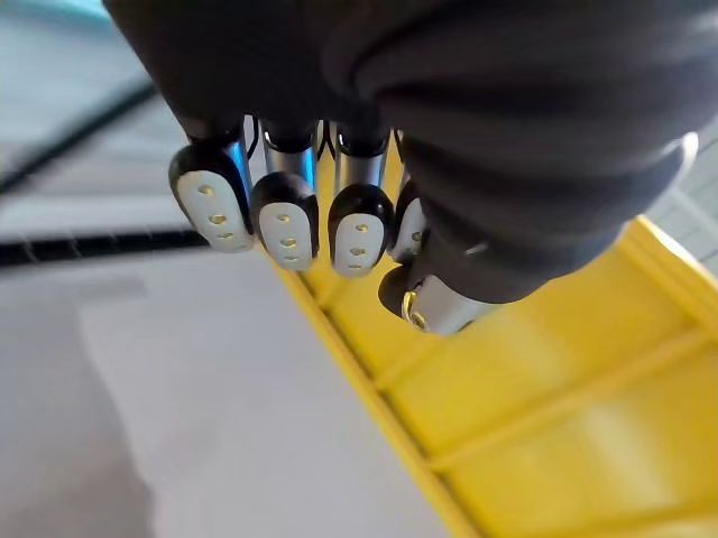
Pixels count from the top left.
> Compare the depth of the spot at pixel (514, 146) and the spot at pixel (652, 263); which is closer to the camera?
spot at pixel (514, 146)
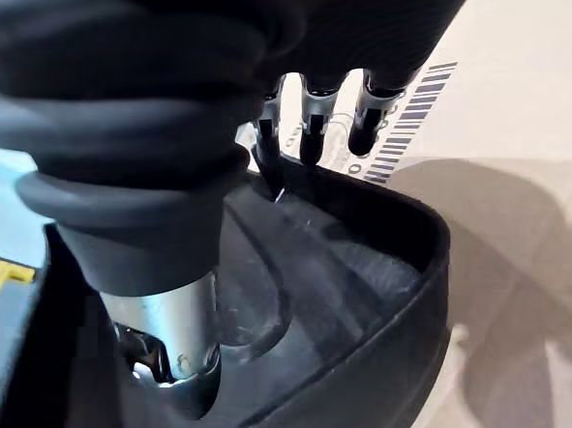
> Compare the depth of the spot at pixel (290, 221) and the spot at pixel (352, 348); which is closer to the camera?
spot at pixel (352, 348)
